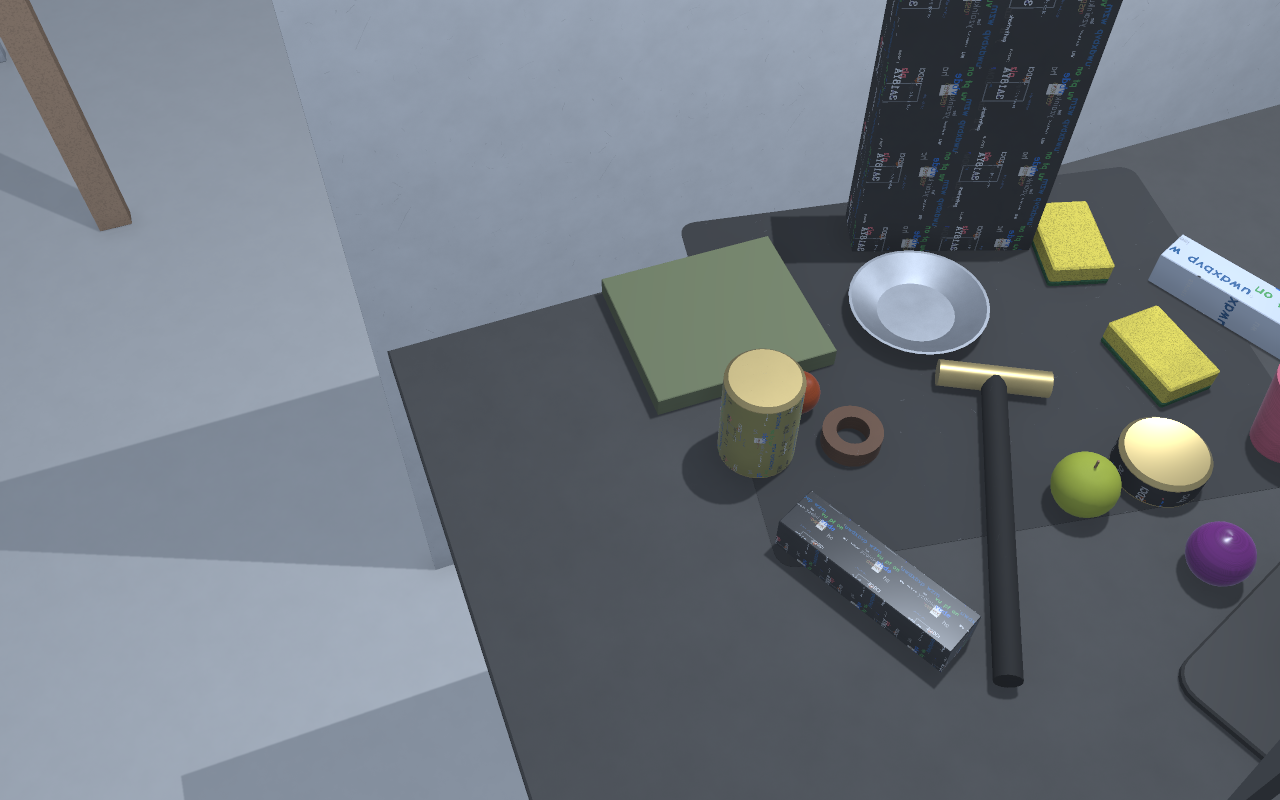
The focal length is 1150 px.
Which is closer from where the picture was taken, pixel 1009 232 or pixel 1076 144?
pixel 1009 232

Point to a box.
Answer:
(712, 319)

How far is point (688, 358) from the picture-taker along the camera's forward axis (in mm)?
1154

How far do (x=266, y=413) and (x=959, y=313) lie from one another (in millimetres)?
1527

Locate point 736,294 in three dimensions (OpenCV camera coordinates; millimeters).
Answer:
(101, -110, 1206)

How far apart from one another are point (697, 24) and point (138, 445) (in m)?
1.462

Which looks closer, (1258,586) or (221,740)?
(1258,586)

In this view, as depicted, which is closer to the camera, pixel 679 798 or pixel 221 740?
pixel 679 798

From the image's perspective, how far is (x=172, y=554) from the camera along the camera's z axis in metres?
2.095

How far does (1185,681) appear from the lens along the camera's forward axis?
96.0cm

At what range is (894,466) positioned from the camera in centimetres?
110.2

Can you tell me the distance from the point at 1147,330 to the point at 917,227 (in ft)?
0.839

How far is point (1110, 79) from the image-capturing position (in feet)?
5.629

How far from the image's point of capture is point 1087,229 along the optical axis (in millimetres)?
1258

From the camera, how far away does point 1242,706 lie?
946mm

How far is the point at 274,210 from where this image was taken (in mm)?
2641

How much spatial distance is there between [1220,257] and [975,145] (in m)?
0.299

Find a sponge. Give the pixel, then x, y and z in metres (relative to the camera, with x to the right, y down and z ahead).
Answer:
(1071, 246), at (0.464, -0.165, 1.242)

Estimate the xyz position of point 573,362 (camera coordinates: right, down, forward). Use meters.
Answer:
(-0.068, -0.038, 1.181)
